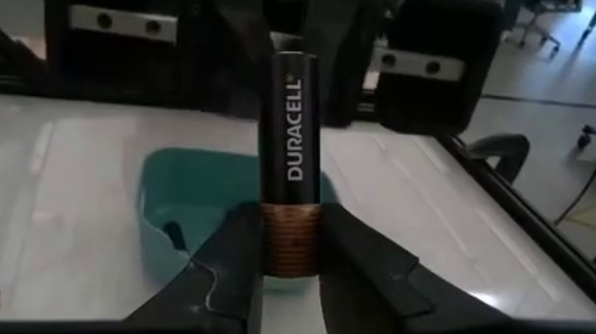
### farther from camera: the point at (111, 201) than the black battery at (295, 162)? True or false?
true

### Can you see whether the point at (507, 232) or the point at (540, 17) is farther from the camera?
the point at (540, 17)

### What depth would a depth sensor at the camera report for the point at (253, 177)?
39.9 centimetres

